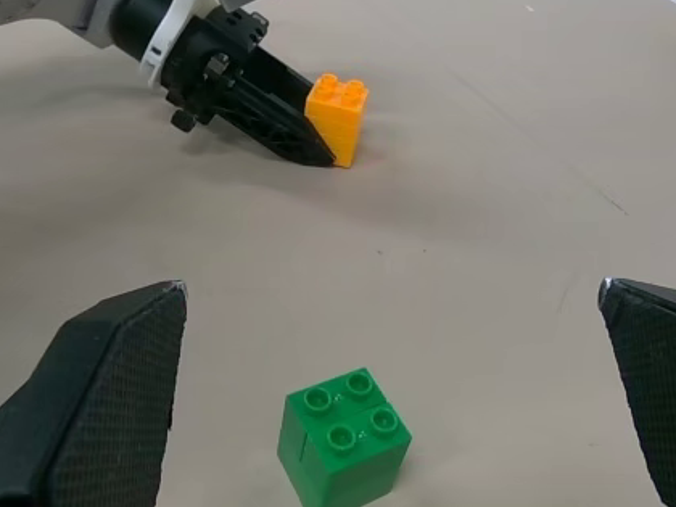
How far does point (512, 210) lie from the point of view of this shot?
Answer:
Point (512, 210) sits about 14.0 in away.
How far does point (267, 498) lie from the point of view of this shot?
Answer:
Point (267, 498) sits about 8.4 in away.
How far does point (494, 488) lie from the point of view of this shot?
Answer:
Point (494, 488) sits about 8.9 in away.
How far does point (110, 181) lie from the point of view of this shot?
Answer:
Point (110, 181) sits about 12.8 in away.
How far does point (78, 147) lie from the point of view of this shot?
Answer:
Point (78, 147) sits about 13.4 in away.
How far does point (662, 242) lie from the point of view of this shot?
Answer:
Point (662, 242) sits about 13.9 in away.
